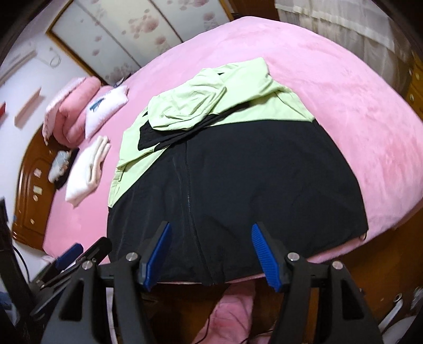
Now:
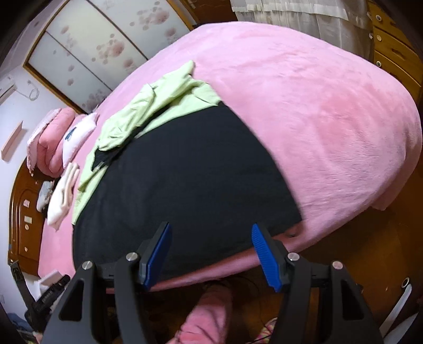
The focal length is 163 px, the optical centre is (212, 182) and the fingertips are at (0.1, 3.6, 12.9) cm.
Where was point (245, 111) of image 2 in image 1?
[335, 136]
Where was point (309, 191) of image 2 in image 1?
[372, 211]
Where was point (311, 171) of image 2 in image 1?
[376, 197]
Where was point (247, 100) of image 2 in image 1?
[335, 125]
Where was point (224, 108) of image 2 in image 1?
[319, 127]
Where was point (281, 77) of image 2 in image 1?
[359, 111]
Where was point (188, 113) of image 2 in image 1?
[281, 119]
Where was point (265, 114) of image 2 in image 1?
[351, 144]
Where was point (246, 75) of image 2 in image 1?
[328, 97]
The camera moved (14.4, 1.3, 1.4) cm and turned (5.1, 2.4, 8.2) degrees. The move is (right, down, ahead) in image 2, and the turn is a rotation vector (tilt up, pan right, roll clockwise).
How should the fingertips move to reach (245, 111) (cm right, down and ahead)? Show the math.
In image 1: (335, 136)
Lens distortion: too large to triangulate
Estimated depth ≈ 21.3 cm
Right of the camera ≈ 4.7 cm
Down from the camera ≈ -10.0 cm
From the fingertips = (right, down, depth) - fingertips = (4.7, -10.0, 21.3) - (0.1, 3.6, 12.9) = (4.6, -13.6, 8.4) cm
Would closing now pinch that exact spot? no
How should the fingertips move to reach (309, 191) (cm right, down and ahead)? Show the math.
In image 1: (372, 211)
Lens distortion: too large to triangulate
Estimated depth ≈ 14.2 cm
Right of the camera ≈ 9.7 cm
Down from the camera ≈ 1.0 cm
From the fingertips = (right, down, depth) - fingertips = (9.7, 1.0, 14.2) - (0.1, 3.6, 12.9) = (9.6, -2.6, 1.3) cm
Would closing now pinch that exact spot? no
